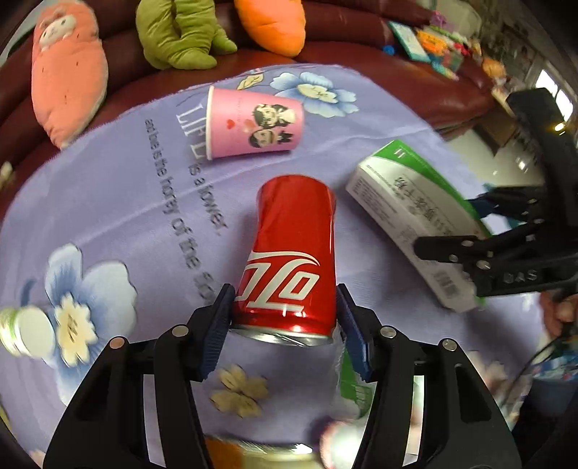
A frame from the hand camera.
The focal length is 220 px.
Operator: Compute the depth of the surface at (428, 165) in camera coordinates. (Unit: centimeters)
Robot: 16.3 centimeters.
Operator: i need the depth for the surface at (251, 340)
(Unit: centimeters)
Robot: 13.9 centimeters.
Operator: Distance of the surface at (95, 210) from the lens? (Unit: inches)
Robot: 6.7 inches.
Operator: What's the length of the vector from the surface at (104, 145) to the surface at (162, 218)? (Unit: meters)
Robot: 0.170 meters.
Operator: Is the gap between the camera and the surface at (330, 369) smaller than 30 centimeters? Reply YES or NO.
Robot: YES.
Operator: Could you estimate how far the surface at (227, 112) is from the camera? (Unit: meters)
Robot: 0.159 meters.
